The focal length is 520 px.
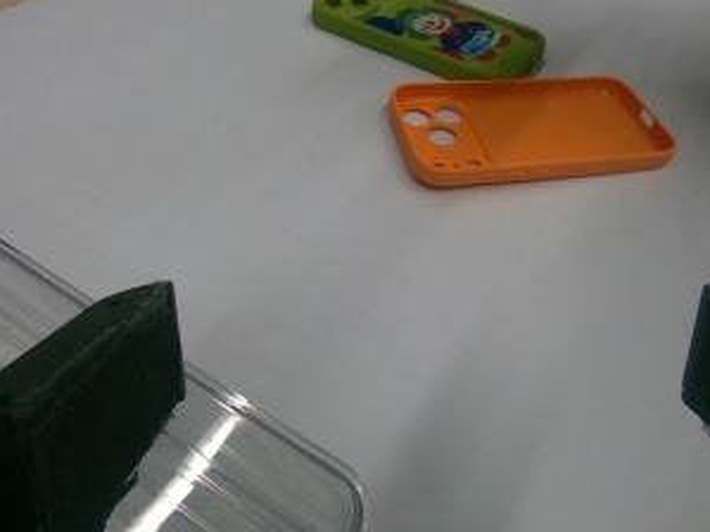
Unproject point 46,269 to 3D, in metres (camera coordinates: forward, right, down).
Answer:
(0.220, -0.127, 0.002)

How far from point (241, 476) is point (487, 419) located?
88 mm

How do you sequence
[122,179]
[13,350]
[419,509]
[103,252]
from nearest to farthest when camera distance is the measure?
[419,509]
[13,350]
[103,252]
[122,179]

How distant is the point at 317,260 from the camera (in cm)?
22.8

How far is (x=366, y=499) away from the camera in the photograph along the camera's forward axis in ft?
0.551

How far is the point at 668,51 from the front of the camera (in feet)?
1.165

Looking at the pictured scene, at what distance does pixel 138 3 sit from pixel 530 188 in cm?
29.0

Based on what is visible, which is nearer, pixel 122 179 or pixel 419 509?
pixel 419 509

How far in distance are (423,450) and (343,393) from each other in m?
0.035

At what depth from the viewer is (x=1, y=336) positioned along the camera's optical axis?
200 millimetres

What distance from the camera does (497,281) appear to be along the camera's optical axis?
0.736ft

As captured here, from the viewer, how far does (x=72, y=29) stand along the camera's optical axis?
0.333 metres

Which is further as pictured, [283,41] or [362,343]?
[283,41]

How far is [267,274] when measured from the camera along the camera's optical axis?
22.2 centimetres

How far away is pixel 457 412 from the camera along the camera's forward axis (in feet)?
0.615

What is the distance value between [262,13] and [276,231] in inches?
7.90

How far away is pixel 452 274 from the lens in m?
0.226

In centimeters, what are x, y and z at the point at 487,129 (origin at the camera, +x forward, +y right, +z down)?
(28.4, 7.5, -7.6)

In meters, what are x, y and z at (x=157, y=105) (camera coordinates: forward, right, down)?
(0.290, -0.108, -0.088)

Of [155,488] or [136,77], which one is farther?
[136,77]

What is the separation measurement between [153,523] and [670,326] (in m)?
0.212

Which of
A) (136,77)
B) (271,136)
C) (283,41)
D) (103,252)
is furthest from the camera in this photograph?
(283,41)

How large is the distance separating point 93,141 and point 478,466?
0.239 meters
